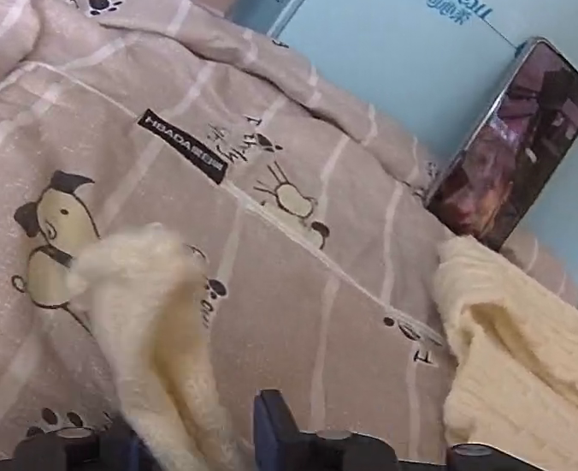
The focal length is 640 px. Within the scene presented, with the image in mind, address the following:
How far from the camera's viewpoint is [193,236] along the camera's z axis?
23.4 centimetres

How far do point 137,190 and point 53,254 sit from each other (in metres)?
0.06

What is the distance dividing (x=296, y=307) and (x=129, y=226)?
0.07m

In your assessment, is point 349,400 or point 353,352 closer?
point 349,400

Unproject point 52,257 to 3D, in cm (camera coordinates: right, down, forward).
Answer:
(-6.7, 0.6, 17.4)

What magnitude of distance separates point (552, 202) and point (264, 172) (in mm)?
290

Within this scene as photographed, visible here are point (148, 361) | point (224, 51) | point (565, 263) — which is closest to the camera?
point (148, 361)

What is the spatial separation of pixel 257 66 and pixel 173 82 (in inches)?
2.12

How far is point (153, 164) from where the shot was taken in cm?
25.1

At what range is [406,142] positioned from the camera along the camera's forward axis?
429mm

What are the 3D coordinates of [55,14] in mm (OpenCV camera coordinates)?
(-109, -107, 278)

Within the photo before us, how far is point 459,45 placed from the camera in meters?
0.41

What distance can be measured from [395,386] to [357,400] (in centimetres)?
2.8

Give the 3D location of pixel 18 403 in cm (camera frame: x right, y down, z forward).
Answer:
(-6.1, 3.9, 13.3)

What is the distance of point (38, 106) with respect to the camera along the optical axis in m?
0.22

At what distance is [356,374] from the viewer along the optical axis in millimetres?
234

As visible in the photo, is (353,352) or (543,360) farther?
(543,360)

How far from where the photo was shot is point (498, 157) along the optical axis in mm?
429

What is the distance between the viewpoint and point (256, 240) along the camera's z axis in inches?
10.34

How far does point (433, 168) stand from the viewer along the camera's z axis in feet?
1.45

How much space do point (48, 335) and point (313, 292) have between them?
125 mm

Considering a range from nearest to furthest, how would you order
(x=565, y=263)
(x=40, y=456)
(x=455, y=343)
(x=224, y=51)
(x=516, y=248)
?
(x=40, y=456)
(x=455, y=343)
(x=224, y=51)
(x=516, y=248)
(x=565, y=263)

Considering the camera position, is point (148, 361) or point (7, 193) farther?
point (7, 193)
